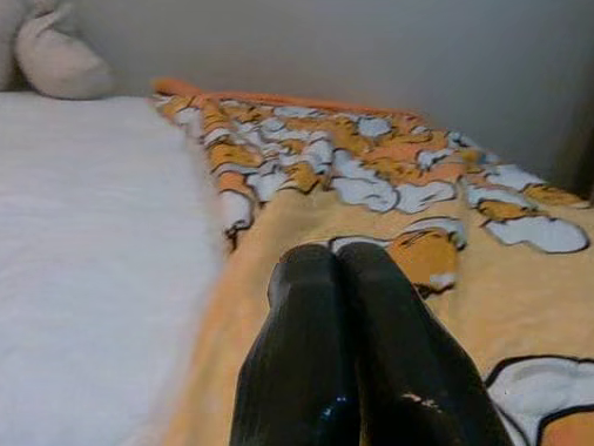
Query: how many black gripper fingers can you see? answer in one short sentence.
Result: there are two black gripper fingers.
Query: Which one's nearer, the surface at <121, 333> or the blanket at <416, 197>? Reply in plain English.
Result: When the surface at <121, 333> and the blanket at <416, 197> are compared by distance to the camera, the closer is the surface at <121, 333>.
Query: distance between the blanket at <416, 197> and the surface at <578, 417>? A rough figure will do. Reply in plain English.
Result: A string stretched from the blanket at <416, 197> to the surface at <578, 417> would measure 402 millimetres.
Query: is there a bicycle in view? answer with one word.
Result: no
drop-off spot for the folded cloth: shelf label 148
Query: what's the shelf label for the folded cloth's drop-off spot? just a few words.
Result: shelf label 148
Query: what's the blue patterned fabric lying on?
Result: the patterned fabric is orange and white, not blue
